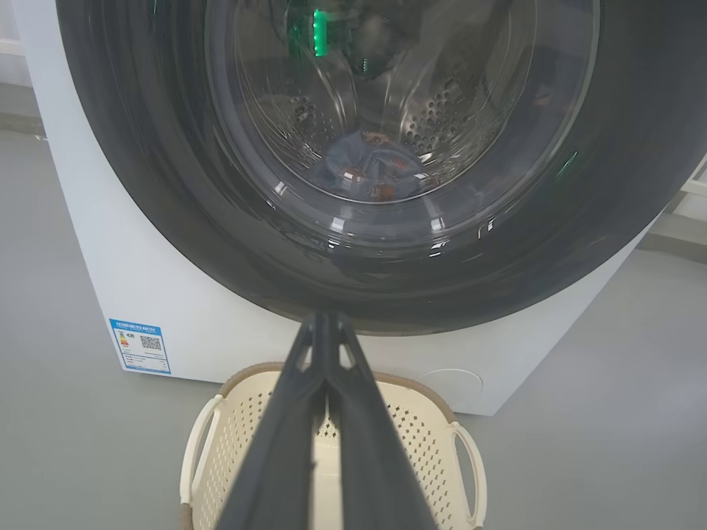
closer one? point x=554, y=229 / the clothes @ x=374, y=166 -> point x=554, y=229
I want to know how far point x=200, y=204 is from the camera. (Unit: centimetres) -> ~29.9 cm
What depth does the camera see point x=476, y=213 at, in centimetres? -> ~34.4 cm
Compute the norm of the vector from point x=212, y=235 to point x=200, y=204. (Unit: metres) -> ~0.030 m
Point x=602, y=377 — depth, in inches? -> ~27.7 in
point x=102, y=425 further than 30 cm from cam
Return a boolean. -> true
